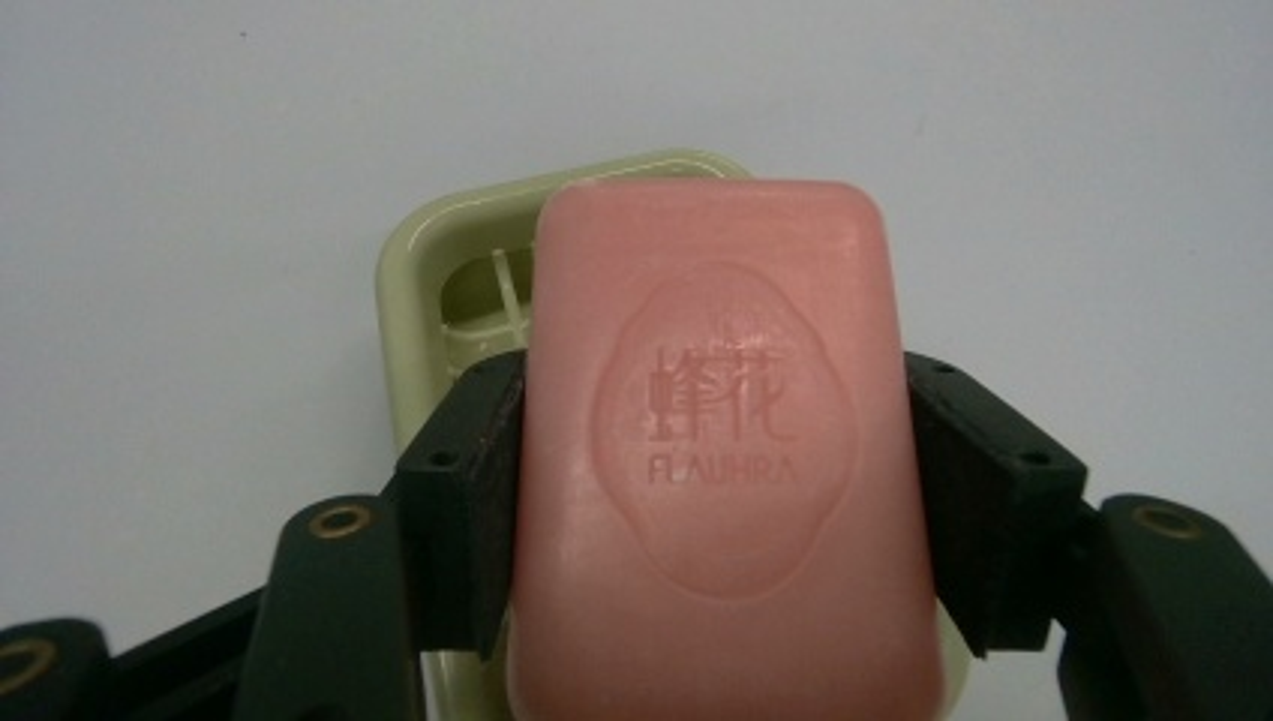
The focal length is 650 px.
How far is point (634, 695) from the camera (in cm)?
6.6
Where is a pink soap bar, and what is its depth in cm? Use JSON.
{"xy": [722, 581], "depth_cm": 6.8}
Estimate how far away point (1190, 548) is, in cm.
6.1
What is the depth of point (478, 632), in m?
0.07
